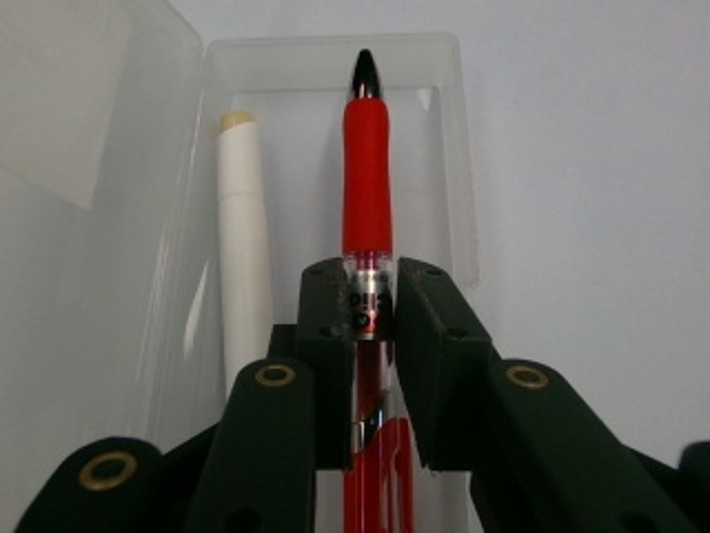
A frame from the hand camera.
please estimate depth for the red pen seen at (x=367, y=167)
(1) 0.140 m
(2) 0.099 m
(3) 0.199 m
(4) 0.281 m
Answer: 2
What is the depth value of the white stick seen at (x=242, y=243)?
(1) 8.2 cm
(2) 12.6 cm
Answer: 2
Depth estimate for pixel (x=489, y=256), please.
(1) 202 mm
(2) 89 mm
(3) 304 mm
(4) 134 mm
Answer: 4
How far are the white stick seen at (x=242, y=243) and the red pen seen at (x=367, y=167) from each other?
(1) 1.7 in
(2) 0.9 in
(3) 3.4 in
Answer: 1
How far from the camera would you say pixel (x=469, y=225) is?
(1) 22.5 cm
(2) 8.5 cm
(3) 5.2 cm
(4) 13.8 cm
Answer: 4
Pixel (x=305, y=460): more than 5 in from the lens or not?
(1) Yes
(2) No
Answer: 2
